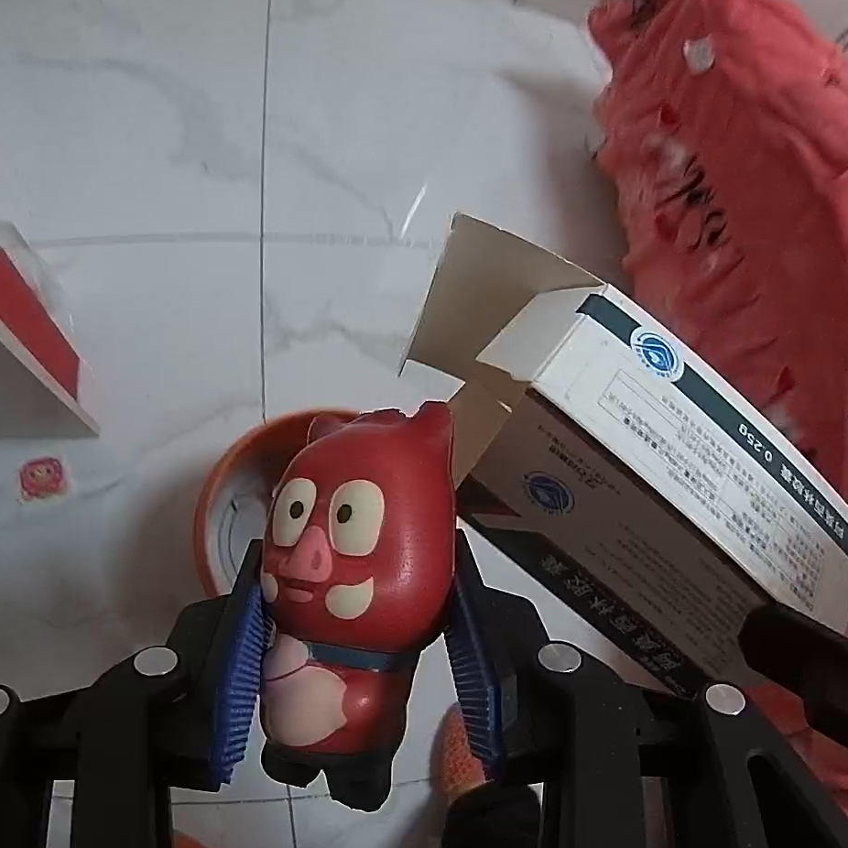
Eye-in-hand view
A grasp on the red pig figurine requires a jaw opening of about 0.032 m.
The distance between the lens and the red pig figurine is 0.093 m.
Measured from the camera, the box at (x=636, y=486) is 0.097 m away.
